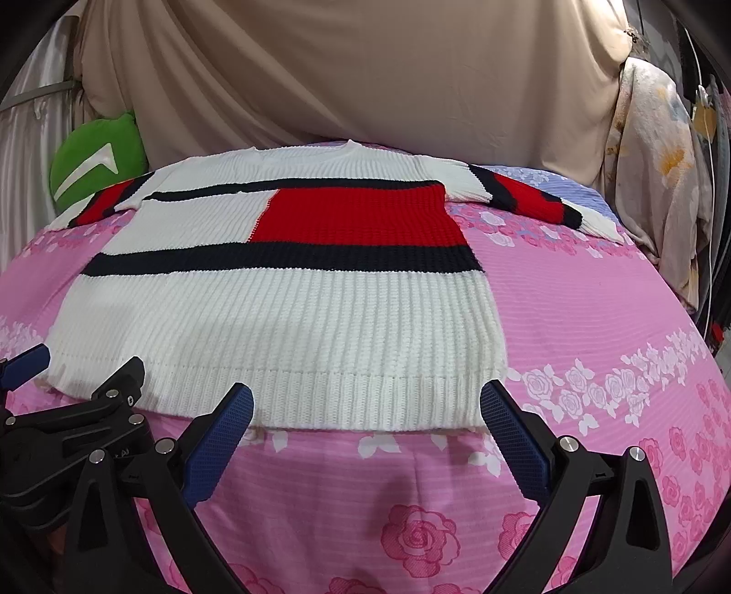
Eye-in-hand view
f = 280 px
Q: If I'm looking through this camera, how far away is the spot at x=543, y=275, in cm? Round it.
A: 26 cm.
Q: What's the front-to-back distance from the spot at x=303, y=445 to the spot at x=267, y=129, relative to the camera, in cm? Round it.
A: 40 cm more distance.
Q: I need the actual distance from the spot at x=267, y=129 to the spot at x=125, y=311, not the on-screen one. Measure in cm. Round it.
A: 54 cm or so.
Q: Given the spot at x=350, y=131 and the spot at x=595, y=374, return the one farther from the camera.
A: It would be the spot at x=350, y=131.
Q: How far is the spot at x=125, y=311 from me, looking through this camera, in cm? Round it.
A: That's 17 cm.
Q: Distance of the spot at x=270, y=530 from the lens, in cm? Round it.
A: Close to 9 cm.
